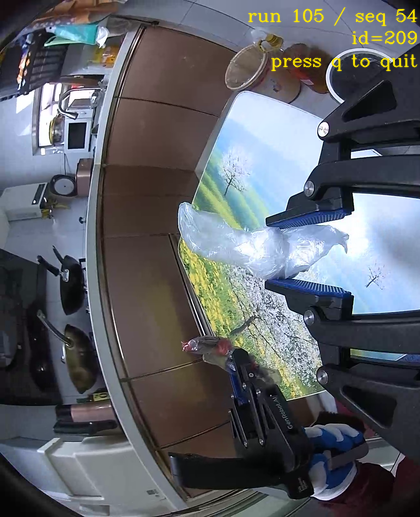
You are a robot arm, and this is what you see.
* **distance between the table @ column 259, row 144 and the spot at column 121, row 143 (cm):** 98.2
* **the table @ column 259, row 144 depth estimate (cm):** 35.0
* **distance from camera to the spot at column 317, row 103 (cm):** 59.8
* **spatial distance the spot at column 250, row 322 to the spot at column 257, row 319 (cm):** 2.6
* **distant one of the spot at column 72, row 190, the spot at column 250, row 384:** spot at column 72, row 190
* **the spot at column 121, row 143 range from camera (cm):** 93.8
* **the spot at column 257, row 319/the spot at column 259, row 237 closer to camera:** spot at column 259, row 237
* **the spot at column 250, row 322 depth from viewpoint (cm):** 42.0
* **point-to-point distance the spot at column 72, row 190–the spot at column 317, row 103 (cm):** 182.6
